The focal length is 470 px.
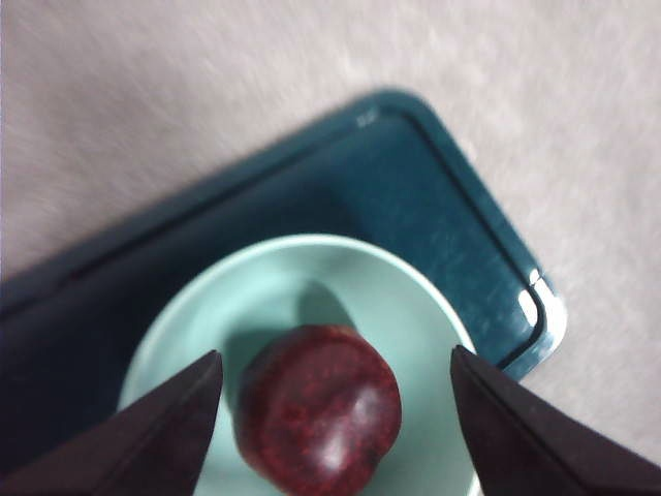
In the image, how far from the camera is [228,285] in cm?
18.0

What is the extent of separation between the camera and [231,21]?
0.241 metres

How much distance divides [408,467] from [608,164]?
0.704 ft

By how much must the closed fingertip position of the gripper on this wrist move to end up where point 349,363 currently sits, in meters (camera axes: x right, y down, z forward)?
(0.003, 0.010, 0.040)

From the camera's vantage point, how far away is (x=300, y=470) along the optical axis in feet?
0.498

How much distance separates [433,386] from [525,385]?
0.252ft

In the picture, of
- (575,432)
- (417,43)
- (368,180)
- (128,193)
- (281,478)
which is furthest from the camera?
(417,43)

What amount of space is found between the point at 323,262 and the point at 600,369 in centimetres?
16.7

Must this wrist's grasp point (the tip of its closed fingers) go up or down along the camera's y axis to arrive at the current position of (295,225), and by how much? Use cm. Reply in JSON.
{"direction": "up", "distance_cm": 4.1}

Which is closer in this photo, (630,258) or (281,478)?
(281,478)

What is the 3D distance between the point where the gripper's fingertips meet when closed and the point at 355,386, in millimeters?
40

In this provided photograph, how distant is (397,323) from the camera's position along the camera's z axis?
0.663 feet

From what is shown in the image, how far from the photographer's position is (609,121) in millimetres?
290

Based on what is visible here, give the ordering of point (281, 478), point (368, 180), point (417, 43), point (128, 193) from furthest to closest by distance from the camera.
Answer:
point (417, 43)
point (368, 180)
point (128, 193)
point (281, 478)

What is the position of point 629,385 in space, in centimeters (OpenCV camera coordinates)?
(15.6, 7.4, 25.3)

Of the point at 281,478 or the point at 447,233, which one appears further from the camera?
the point at 447,233

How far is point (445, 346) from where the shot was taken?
0.599 ft

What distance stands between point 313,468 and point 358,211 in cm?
12.2

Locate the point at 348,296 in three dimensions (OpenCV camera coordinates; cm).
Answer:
(0.5, 2.2, 21.6)

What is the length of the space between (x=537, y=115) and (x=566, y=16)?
0.079 m

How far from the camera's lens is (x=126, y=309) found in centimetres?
19.8

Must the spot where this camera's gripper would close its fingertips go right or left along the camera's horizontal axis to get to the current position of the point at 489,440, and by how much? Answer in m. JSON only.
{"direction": "right", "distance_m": 0.030}

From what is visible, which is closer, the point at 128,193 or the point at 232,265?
the point at 232,265

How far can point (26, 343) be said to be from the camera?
0.187 metres

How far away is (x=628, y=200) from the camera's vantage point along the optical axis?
0.918 ft

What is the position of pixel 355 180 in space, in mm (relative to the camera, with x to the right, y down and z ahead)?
(9, -34, 236)

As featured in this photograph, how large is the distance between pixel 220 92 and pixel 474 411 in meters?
0.191
